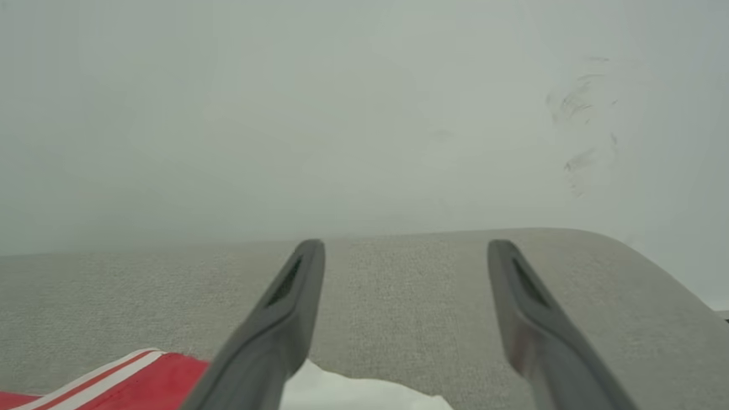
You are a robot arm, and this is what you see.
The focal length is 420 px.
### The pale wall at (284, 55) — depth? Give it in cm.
About 54.4 cm

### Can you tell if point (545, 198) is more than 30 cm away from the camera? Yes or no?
Yes

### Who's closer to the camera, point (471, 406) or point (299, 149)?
Point (471, 406)

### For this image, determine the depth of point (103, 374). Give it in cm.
About 23.6 cm

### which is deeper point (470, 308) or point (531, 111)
Point (531, 111)

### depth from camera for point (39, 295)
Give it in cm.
About 36.5 cm

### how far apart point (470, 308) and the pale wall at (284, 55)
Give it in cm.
About 40.1 cm

